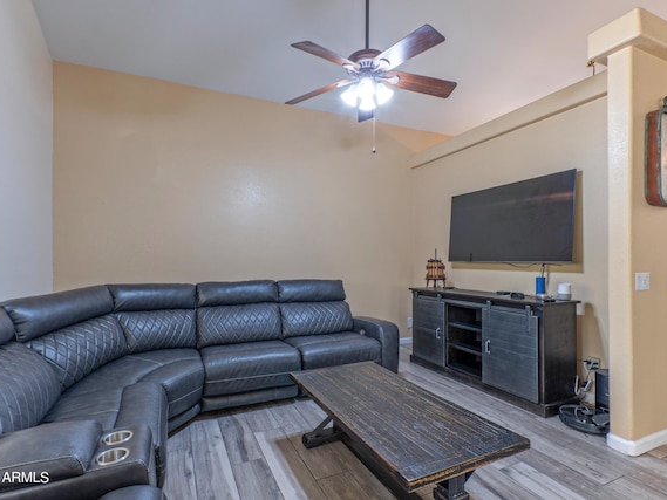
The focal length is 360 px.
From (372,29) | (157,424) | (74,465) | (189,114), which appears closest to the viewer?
(74,465)

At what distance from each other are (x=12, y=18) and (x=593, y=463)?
4.59 metres

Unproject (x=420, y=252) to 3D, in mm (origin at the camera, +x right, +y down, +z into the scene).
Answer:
(1209, 32, 4983)

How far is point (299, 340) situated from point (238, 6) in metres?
2.90

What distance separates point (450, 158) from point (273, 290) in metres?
2.68

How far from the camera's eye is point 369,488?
1.94 m

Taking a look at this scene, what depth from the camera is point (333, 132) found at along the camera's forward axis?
15.2 ft

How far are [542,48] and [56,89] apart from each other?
14.8 ft

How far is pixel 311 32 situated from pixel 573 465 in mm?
3711

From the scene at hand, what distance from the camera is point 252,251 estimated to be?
4.17 m

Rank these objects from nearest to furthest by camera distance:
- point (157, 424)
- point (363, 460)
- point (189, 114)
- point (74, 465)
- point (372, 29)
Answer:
point (74, 465), point (157, 424), point (363, 460), point (372, 29), point (189, 114)

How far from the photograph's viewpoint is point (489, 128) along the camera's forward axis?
3.83 m

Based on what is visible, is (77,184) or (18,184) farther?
(77,184)

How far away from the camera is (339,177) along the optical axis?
4.65 meters

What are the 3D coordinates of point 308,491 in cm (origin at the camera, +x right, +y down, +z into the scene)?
(-13, 129, 192)

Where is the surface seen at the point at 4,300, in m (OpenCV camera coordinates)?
(-2.07, 0.32, 2.31)

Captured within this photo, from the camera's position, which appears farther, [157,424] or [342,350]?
[342,350]

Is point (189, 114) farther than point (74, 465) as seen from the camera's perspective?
Yes

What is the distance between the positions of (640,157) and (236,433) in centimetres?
329

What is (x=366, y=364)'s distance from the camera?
8.89 ft

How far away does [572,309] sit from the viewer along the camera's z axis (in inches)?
114

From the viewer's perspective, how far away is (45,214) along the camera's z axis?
3.14m

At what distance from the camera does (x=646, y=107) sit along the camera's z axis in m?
2.30
